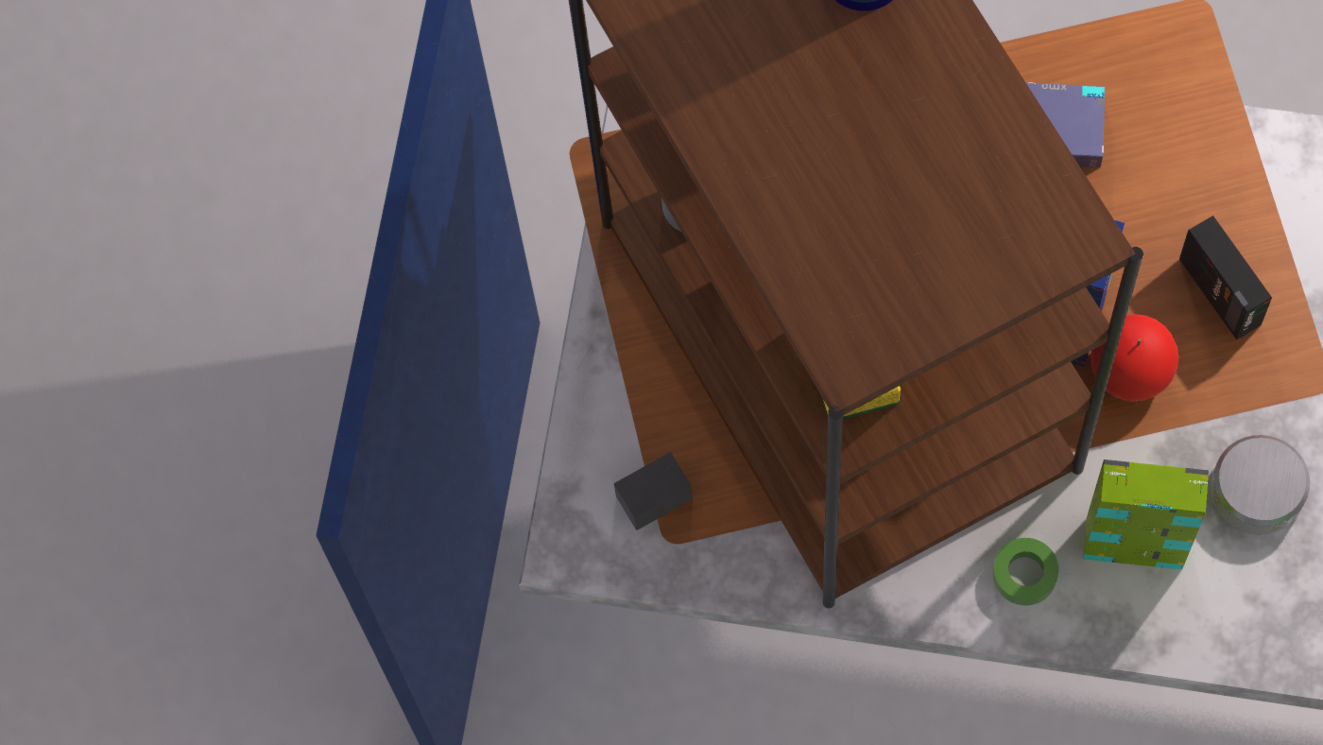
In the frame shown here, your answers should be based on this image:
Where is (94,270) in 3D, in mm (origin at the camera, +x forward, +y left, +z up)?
(3960, 707, 127)

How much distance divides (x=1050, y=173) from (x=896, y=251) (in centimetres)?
13.3

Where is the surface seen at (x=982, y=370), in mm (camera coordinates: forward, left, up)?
(2537, -256, 2)

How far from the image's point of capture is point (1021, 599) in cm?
282.2

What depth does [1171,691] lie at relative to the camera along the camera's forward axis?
3.73m

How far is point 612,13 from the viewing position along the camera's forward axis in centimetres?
246.7

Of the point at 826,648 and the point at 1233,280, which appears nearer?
the point at 1233,280

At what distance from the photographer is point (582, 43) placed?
259.7 cm

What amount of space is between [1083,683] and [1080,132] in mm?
979

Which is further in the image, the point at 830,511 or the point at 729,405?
the point at 729,405

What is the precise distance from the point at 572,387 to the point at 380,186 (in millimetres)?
1121

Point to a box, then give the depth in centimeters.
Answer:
(1225, 277), 285.6 centimeters

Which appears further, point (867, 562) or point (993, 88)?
point (867, 562)

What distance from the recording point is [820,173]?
7.924 feet

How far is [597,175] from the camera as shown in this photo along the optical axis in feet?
9.37

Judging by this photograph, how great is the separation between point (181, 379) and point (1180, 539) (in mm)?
1557

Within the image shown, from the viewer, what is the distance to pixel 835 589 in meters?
2.83

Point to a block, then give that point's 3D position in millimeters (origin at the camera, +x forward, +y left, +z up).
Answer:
(653, 491), at (2845, 7, -106)

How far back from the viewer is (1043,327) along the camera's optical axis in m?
2.55
